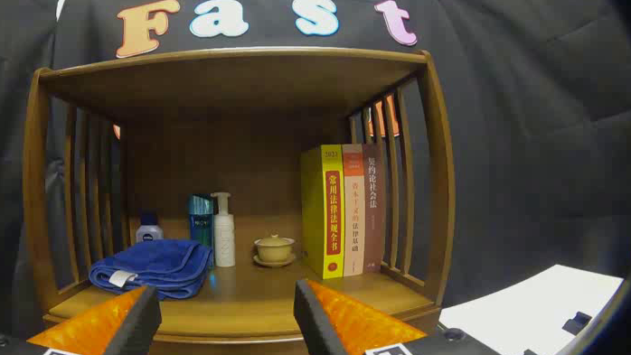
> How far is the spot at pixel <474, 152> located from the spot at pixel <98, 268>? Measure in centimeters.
131.6 cm or so.
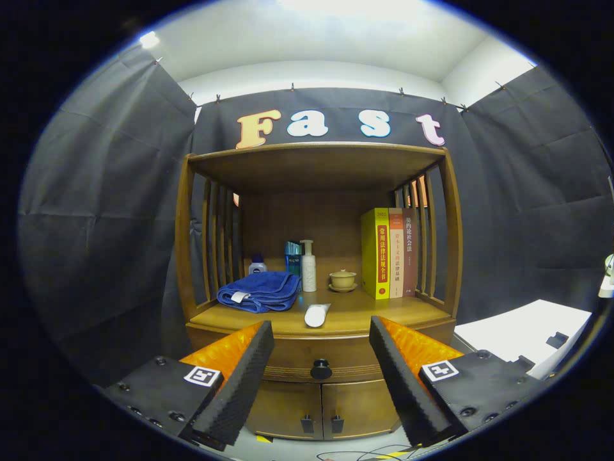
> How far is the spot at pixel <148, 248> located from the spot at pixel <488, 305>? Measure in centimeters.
181.3 cm or so.
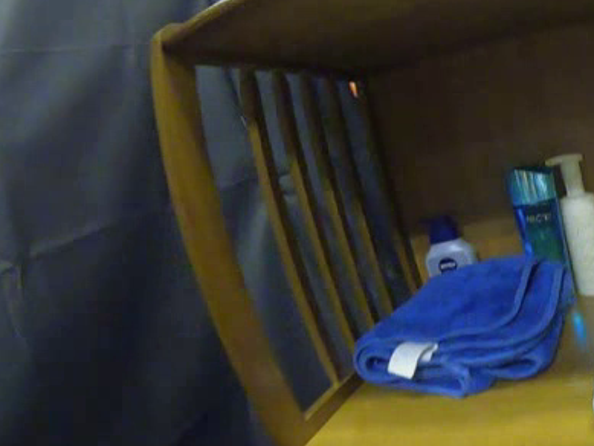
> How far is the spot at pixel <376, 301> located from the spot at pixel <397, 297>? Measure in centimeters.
5.4 cm or so.
